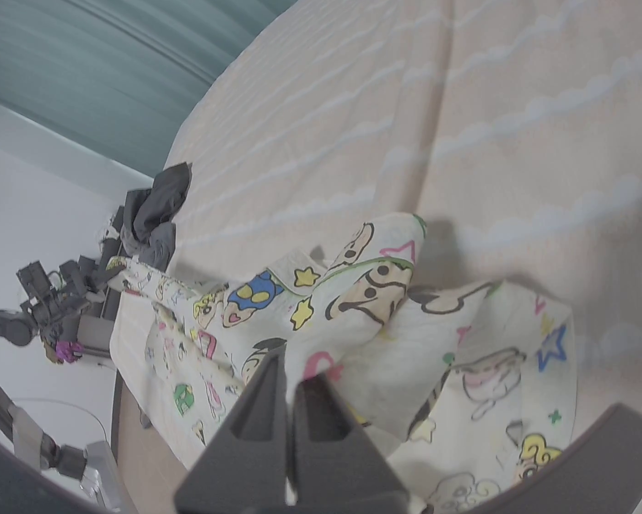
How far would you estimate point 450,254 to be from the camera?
0.15 metres

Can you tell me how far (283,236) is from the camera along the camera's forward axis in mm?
260

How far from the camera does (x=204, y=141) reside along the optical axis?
2.159 feet

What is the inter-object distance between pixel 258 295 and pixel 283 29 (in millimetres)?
871

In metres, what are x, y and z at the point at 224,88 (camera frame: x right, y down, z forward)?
(-0.379, -0.691, 0.769)

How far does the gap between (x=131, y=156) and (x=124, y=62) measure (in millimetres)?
1188

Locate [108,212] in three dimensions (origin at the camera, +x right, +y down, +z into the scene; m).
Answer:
(-2.235, -0.419, 1.864)

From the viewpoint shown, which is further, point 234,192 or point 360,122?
point 234,192

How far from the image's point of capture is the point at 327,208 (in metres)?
0.23

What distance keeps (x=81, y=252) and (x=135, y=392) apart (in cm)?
229.2

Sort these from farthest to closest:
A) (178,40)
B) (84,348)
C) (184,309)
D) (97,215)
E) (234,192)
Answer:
(97,215) > (84,348) > (178,40) > (234,192) > (184,309)

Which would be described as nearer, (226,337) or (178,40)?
(226,337)

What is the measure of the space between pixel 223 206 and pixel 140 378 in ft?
1.59

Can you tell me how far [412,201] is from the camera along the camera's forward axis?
173 mm

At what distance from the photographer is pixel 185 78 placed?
1.18 metres

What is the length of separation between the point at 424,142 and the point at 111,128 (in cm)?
262.6

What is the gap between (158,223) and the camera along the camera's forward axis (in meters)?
0.60

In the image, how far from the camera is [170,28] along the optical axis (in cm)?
82.2

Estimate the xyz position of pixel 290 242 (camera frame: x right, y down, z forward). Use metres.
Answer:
(-0.032, -0.015, 0.251)

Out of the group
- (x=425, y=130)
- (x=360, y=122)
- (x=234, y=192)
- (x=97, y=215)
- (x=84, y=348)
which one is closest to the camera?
(x=425, y=130)

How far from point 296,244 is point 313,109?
0.20 m

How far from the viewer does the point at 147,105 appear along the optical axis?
4.398 feet

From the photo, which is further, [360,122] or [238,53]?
[238,53]
